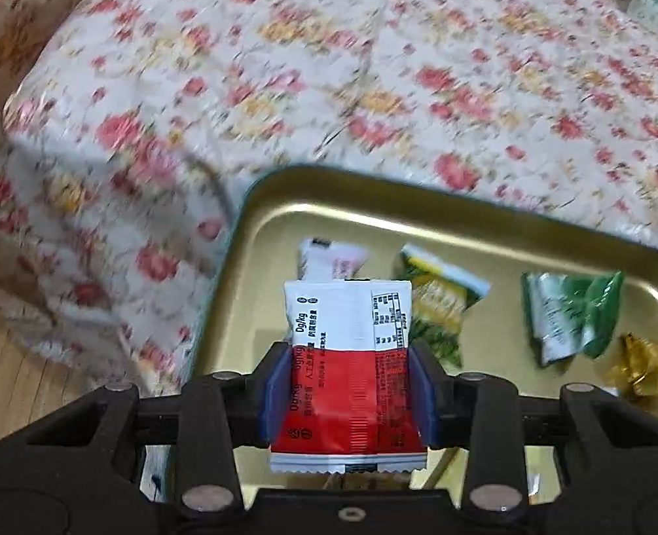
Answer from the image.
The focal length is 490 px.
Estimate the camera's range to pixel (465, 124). Close to 0.306 m.
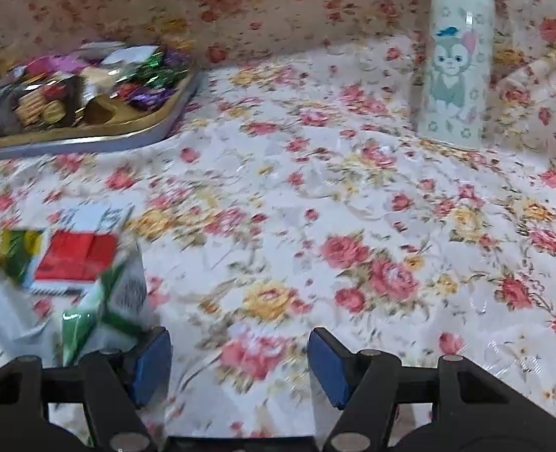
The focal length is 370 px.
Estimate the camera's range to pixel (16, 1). Close to 0.335 m.
